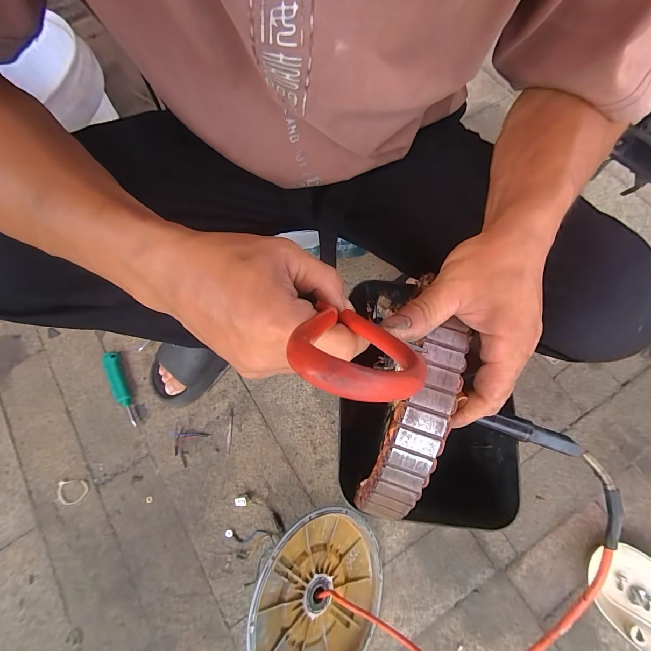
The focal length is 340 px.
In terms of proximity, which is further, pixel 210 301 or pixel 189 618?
pixel 189 618

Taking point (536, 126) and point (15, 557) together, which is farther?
point (15, 557)

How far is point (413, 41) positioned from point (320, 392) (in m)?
0.516

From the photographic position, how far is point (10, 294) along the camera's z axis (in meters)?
0.291

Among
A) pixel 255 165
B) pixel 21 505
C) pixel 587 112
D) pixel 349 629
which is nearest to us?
pixel 587 112

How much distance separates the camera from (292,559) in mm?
463

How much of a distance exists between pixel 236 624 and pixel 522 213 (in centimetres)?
65.3

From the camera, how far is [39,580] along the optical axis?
1.692 ft

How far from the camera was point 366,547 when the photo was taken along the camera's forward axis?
0.524m

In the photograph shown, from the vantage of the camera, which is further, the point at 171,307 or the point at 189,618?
the point at 189,618

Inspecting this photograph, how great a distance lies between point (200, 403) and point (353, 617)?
0.415 meters

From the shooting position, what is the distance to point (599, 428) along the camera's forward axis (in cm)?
60.9

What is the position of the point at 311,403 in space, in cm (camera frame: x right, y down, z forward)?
(-2.6, 14.4, 62.0)

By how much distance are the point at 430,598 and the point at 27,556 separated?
2.073 feet

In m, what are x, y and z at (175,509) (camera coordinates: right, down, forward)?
(-0.250, 0.305, 0.556)

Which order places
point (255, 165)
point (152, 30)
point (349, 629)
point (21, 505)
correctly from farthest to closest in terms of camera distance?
point (21, 505) → point (349, 629) → point (255, 165) → point (152, 30)

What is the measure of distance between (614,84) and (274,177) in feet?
0.874

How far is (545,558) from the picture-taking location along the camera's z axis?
1.761 feet

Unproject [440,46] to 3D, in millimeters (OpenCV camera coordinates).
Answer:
(77, -186, 224)

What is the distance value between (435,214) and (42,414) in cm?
72.6

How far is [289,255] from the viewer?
189 mm

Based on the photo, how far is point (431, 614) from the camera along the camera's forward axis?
1.677ft

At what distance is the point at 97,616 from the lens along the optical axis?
0.502m
